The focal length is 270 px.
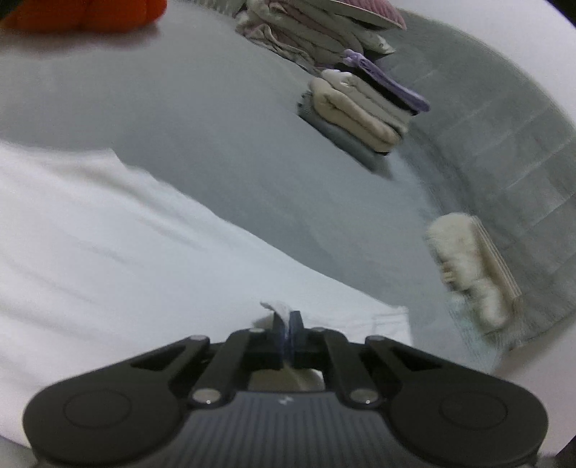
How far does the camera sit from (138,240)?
0.143 m

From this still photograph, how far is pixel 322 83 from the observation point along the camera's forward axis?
0.456 metres

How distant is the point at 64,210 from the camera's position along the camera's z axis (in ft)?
0.385

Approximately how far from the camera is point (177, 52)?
0.341 meters

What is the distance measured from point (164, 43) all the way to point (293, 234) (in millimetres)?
440

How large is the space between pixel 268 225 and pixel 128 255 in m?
0.121

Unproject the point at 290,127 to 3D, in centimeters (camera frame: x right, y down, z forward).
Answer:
(0.5, -19.8, 39.3)

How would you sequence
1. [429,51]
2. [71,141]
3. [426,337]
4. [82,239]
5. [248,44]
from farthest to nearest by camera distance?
1. [429,51]
2. [248,44]
3. [426,337]
4. [71,141]
5. [82,239]

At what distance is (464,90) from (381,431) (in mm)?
1075

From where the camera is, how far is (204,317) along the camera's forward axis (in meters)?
0.145

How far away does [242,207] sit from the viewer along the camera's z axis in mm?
220

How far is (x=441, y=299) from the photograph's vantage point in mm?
378

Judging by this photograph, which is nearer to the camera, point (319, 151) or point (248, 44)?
point (319, 151)

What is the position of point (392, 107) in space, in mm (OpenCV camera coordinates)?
(207, -286, 444)

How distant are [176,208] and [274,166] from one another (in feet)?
0.491

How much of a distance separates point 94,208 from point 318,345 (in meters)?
0.147

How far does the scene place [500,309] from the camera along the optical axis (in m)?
0.382

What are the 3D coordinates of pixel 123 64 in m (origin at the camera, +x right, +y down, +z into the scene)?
(-0.210, -0.242, 0.233)

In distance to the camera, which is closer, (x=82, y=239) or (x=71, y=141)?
(x=82, y=239)

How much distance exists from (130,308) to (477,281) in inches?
22.52

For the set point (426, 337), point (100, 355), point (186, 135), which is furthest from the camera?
point (426, 337)

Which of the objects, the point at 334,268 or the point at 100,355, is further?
the point at 334,268

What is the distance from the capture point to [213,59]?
40.5 cm
